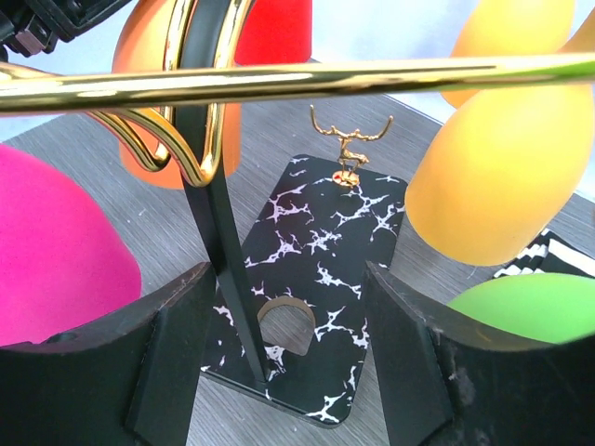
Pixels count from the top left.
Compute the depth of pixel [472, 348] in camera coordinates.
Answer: 61 mm.
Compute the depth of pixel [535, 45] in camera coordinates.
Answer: 269 mm.
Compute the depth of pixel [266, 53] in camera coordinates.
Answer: 311 mm.
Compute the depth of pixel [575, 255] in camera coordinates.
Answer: 353 mm.
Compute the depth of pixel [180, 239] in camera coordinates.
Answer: 393 mm.
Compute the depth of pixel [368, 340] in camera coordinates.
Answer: 304 mm.
